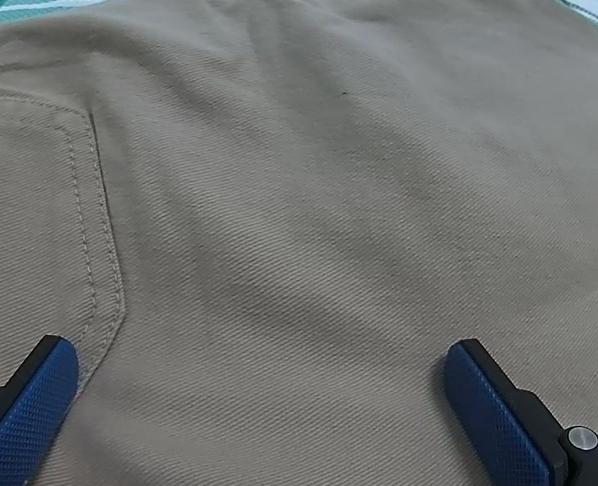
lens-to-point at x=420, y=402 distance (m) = 0.099
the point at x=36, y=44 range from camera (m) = 0.136
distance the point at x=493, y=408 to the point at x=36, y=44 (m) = 0.188
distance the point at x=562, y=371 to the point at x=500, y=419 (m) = 0.036
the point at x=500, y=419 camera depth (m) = 0.080
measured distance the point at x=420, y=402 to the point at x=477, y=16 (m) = 0.164
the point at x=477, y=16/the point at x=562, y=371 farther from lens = point at x=477, y=16
